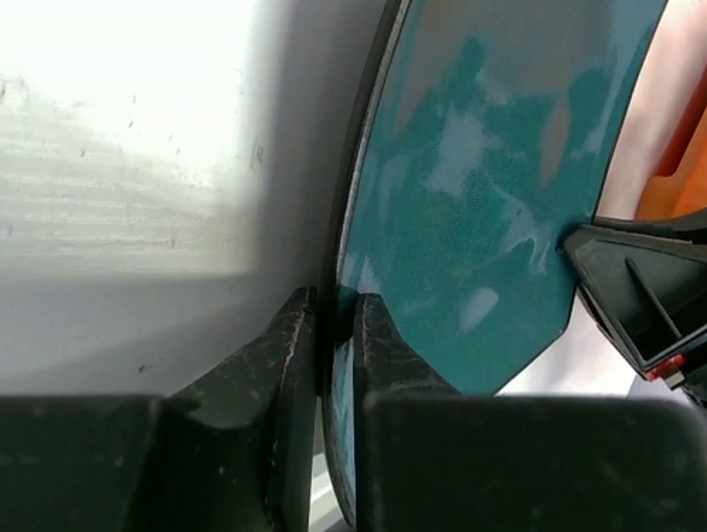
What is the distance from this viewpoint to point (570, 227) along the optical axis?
0.845 feet

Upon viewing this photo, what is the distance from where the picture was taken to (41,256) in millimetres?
95

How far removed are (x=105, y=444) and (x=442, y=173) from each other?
5.54 inches

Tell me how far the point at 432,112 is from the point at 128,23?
8.4 centimetres

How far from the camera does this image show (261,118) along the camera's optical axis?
0.118 metres

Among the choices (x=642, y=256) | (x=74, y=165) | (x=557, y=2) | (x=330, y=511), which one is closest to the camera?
(x=74, y=165)

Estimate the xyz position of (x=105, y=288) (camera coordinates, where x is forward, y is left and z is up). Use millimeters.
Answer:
(106, 47, -4)

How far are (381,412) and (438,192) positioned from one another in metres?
0.133

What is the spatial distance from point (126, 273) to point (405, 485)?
0.089 meters

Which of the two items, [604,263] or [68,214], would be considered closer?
[68,214]

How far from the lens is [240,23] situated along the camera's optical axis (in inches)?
4.15

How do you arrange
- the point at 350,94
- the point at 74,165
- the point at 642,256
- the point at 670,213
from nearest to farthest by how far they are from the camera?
the point at 74,165 → the point at 350,94 → the point at 642,256 → the point at 670,213

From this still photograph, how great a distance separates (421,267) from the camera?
6.85 inches

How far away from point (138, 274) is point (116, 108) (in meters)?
0.033

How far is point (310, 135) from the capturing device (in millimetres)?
132

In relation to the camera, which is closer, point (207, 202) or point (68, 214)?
point (68, 214)

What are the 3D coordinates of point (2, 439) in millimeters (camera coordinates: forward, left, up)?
(34, 21, -10)

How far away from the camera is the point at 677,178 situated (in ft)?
1.322

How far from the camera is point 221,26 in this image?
4.05 inches

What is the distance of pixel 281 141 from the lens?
125 millimetres

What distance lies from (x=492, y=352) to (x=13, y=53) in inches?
7.90

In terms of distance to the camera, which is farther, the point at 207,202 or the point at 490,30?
the point at 490,30

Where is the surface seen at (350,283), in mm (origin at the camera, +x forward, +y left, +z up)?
(140, 1, -4)
